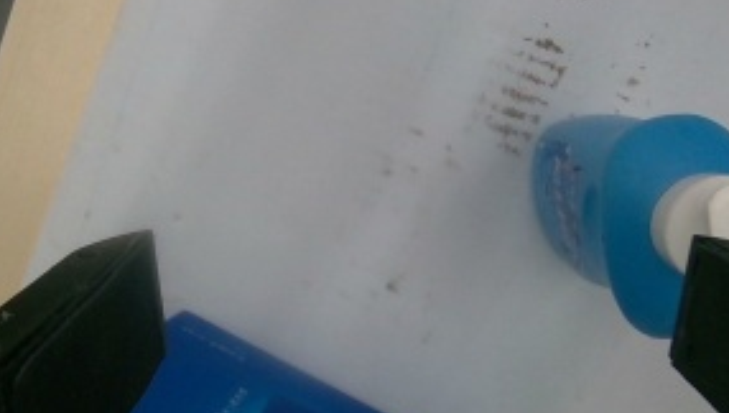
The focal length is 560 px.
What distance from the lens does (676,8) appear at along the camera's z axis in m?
0.326

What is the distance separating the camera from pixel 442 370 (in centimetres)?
37.2

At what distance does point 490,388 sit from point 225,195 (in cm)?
22.1

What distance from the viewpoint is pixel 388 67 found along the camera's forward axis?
0.352m

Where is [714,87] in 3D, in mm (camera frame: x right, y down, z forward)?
(208, -70, 328)

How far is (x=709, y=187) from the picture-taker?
0.155 metres

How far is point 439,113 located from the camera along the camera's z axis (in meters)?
0.351

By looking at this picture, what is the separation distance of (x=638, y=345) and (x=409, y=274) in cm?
15.3

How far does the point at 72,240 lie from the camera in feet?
1.306

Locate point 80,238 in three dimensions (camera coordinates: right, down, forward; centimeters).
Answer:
(-20.6, 2.3, 39.7)

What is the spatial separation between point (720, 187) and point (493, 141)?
201mm

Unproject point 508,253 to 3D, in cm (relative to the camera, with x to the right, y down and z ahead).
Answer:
(9.2, 3.0, 35.6)

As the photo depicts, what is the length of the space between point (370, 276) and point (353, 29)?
161 mm

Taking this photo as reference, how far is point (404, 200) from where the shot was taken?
361mm

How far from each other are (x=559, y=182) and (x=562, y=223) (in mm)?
23

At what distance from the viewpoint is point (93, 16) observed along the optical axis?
1.228 ft

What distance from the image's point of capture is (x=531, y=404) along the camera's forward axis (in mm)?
366

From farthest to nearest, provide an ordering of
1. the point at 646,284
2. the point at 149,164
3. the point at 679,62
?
the point at 149,164 → the point at 679,62 → the point at 646,284

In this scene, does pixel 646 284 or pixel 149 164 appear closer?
pixel 646 284

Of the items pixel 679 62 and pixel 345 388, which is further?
pixel 345 388

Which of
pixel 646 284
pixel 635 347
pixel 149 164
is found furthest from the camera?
pixel 149 164

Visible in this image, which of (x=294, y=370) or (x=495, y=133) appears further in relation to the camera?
(x=294, y=370)

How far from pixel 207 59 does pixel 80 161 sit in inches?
4.71
